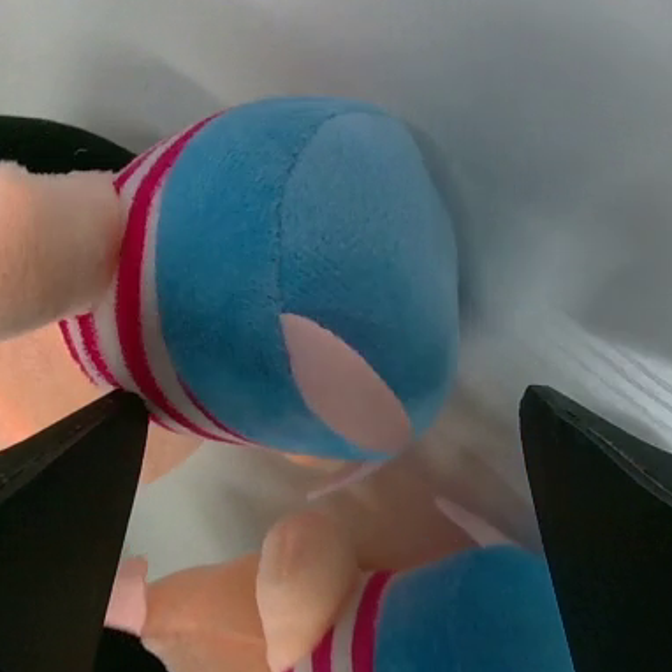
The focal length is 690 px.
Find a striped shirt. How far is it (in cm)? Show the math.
Position in the image: (115, 342)
Opposite edges: (133, 162), (156, 422)
Size in pixels = √((156 − 133)² + (422 − 162)²) = 261 px
Real size ≈ 5.2 cm
Distance from the camera = focal length × real size ÷ size in pixels = 690 × 5.2 ÷ 261 = 13.7 cm
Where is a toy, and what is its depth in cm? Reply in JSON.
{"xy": [255, 275], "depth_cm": 10.9}
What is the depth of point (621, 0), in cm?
13.4
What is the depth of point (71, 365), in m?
0.147
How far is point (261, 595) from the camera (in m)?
0.170
